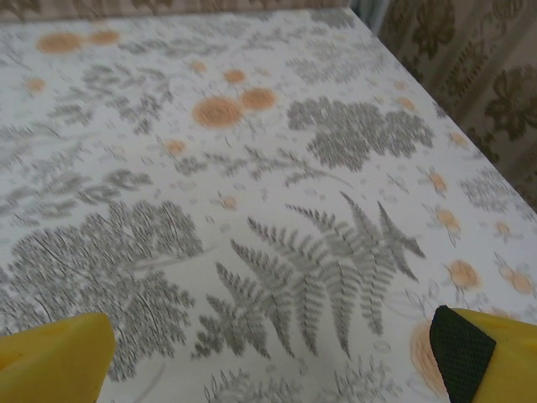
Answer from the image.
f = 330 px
I want to know the distance between the gripper fingertips and the sheet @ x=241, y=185.
15.3 cm

